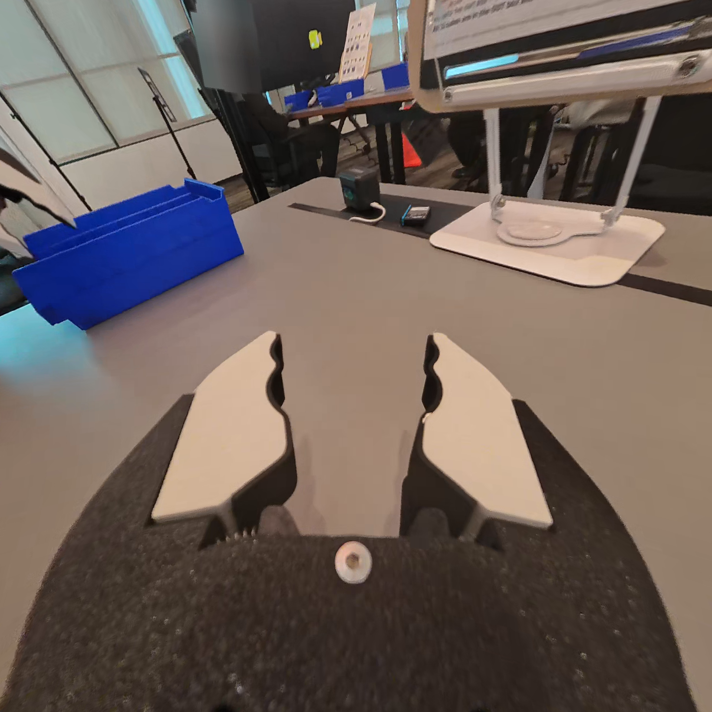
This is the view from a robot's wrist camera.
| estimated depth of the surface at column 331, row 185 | 28.4 in. |
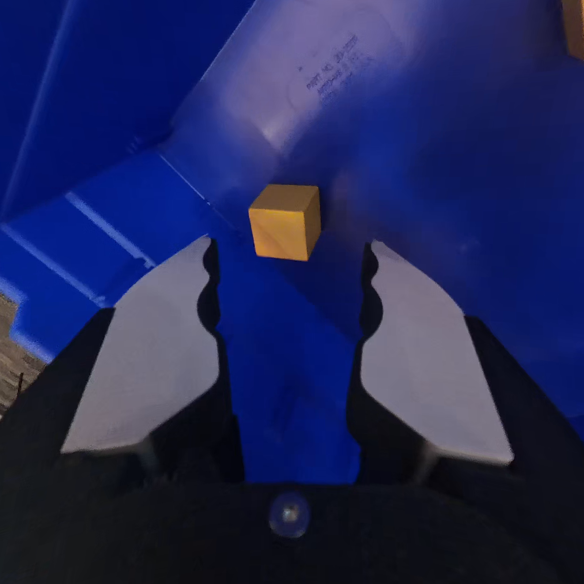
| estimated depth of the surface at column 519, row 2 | 3.9 in. |
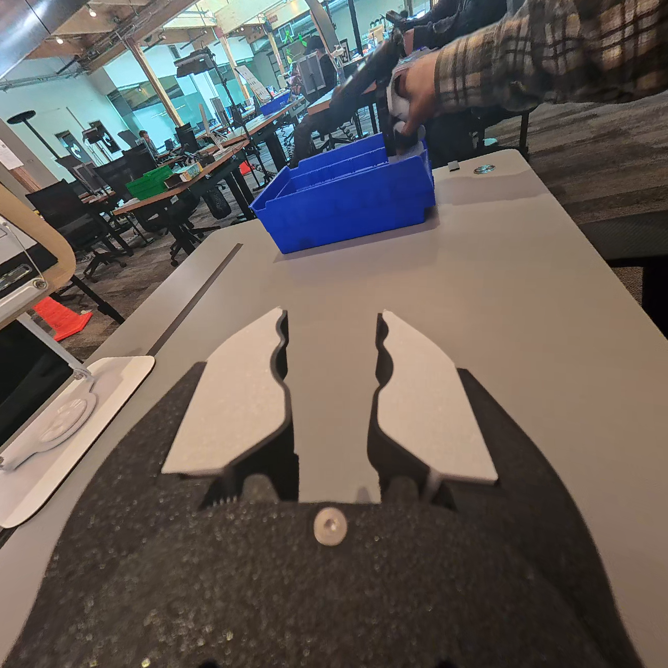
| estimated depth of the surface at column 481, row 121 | 67.3 in. |
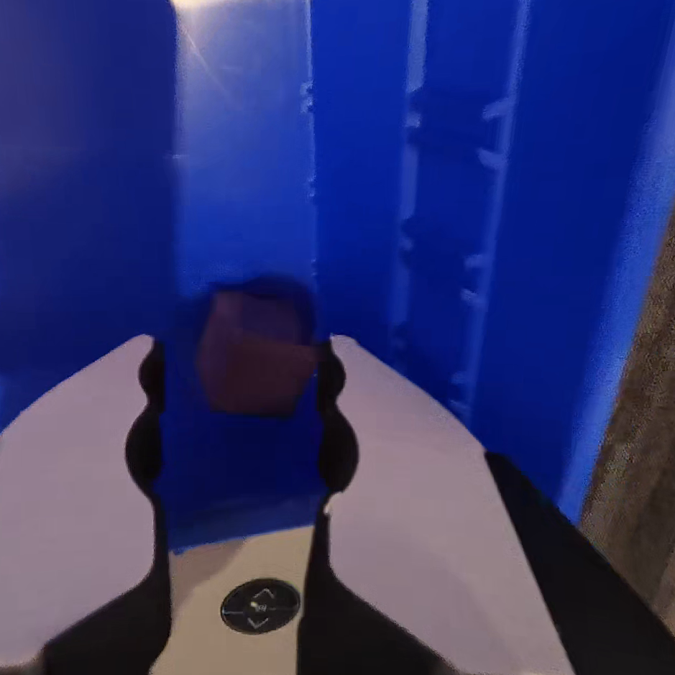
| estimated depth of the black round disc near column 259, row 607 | 9.4 in. |
